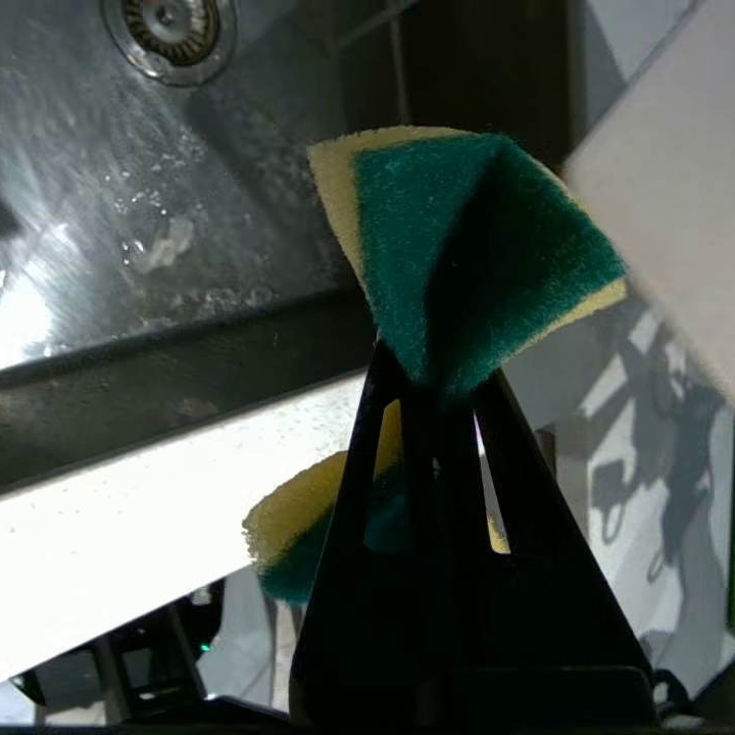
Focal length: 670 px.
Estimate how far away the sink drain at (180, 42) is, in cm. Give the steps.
Actual size ≈ 10.2 cm
Edges: (116, 42), (233, 42)
Size in the image = 233 − 116 = 117 px
Depth = focal length × actual size ÷ size in the image = 670 × 10.2 ÷ 117 = 58.4 cm
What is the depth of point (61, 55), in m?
0.523
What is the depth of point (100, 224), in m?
0.540
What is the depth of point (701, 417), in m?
0.790
